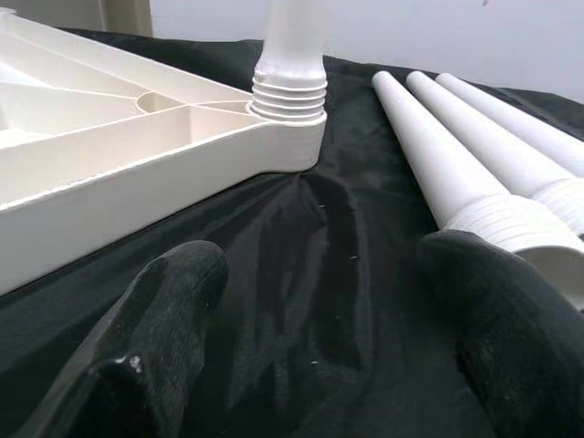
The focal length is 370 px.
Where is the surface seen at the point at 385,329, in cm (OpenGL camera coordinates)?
(3.8, -4.7, -14.9)

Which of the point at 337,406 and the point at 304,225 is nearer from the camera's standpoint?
the point at 337,406

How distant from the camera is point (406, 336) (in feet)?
0.48

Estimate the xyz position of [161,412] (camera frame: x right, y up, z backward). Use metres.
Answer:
(-0.022, -0.033, -0.061)

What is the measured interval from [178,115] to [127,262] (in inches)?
4.55

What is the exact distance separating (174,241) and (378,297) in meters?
0.10

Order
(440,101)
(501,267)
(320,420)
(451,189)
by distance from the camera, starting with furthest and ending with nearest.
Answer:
(440,101) > (451,189) > (320,420) > (501,267)

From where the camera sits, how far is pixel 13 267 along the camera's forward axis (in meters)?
0.15

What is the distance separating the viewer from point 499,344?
0.07 meters

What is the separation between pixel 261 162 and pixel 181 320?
0.19 m

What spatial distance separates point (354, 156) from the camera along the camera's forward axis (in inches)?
11.85

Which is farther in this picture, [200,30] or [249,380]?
[200,30]

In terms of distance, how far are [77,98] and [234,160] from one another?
0.425 feet

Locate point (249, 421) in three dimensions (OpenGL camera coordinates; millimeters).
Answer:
(-13, -65, -115)

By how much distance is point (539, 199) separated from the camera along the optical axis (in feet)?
0.56

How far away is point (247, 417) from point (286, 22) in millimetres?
202

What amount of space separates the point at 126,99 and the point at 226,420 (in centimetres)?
21.4

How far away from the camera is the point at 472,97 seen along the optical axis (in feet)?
1.20

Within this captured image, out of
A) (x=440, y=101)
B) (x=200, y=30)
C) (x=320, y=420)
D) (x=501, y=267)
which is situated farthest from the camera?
(x=200, y=30)

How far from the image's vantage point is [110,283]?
0.519 feet

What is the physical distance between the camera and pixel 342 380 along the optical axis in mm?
130

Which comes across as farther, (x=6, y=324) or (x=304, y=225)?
(x=304, y=225)

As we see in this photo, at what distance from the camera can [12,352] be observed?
129mm
